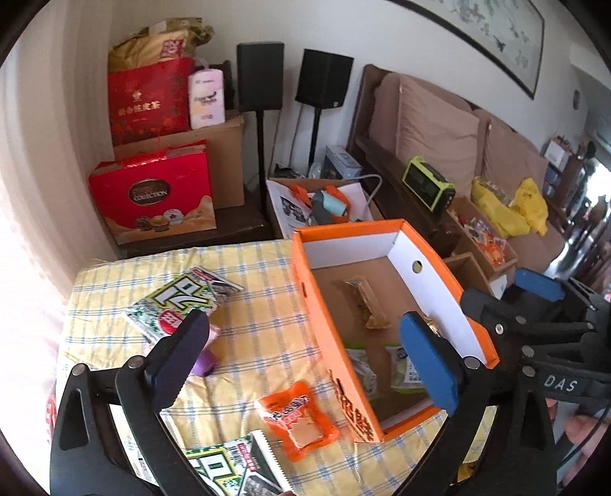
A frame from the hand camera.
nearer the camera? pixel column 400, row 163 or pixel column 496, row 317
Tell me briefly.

The nearer one is pixel column 496, row 317.

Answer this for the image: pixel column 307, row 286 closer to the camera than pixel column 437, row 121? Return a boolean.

True

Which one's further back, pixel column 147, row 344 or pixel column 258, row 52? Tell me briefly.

Pixel column 258, row 52 is farther.

